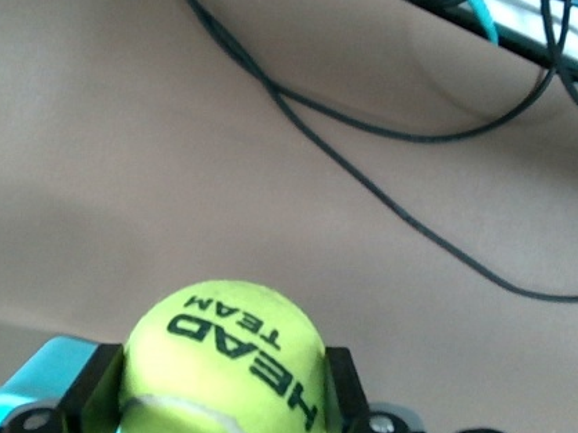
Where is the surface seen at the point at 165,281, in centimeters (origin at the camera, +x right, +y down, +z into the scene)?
(-7.6, 3.9, 32.7)

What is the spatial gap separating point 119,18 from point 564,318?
0.361m

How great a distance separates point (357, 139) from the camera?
34.2cm

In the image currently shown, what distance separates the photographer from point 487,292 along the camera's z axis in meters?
0.377

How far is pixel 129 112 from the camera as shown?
0.309m

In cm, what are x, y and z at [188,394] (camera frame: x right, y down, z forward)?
(-2.5, 4.4, 13.3)

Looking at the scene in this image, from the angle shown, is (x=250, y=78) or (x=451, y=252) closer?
(x=250, y=78)

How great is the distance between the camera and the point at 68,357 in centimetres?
27.6

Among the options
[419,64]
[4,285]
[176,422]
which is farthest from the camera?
[419,64]

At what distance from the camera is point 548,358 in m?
0.393

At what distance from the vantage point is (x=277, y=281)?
1.124 ft

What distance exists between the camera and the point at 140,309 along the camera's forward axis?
0.325 m

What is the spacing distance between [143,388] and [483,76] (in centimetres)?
30.6

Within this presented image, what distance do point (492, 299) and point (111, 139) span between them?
0.274 m

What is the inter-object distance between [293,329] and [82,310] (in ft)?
0.690

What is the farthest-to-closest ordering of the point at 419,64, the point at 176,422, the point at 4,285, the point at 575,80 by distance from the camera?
the point at 575,80, the point at 419,64, the point at 4,285, the point at 176,422

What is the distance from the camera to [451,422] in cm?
38.3

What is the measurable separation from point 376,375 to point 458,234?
109 millimetres

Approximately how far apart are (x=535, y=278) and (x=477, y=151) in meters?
0.100

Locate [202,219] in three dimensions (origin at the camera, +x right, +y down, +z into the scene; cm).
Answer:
(-5.3, 0.1, 32.7)

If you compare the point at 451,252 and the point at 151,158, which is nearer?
the point at 151,158

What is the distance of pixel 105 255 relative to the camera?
1.039 feet

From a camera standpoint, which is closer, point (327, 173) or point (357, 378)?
point (357, 378)
